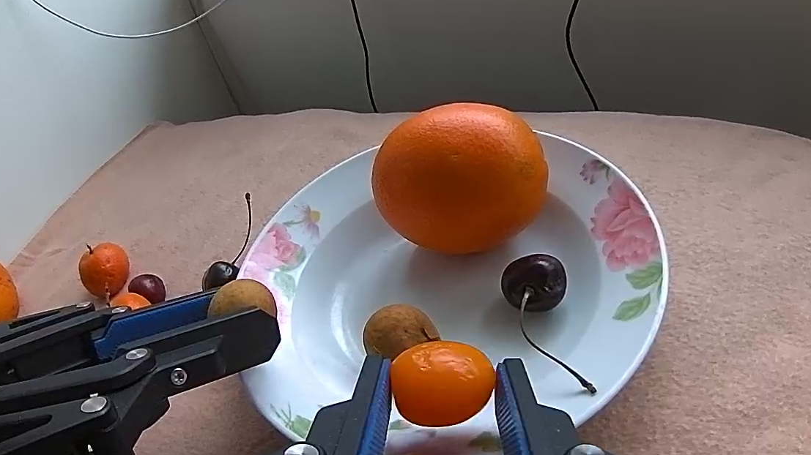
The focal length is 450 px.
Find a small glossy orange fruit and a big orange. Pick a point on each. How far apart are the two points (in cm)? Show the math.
Small glossy orange fruit: pixel (440, 380), depth ~ 11.1 cm
Big orange: pixel (461, 175), depth ~ 16.7 cm
Gap across the image ~ 6.2 cm
Depth gap = 16.7 - 11.1 = 5.6 cm
Straight-line distance = sqrt(gap across the image**2 + depth gap**2) = sqrt(6.2**2 + 5.6**2) = 8.4 cm
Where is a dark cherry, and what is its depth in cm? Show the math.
Location: (538, 271)
Opposite edges: (501, 283), (566, 283)
Size in pixels = 566 - 501 = 65 px
Actual size ~ 2.5 cm
Distance from the camera = focal length * actual size / size in pixels = 450 * 2.5 / 65 = 17.3 cm
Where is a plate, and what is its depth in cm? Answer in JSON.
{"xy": [330, 261], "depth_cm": 21.4}
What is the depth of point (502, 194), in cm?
16.9
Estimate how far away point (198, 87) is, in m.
0.537
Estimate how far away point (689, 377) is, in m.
0.146
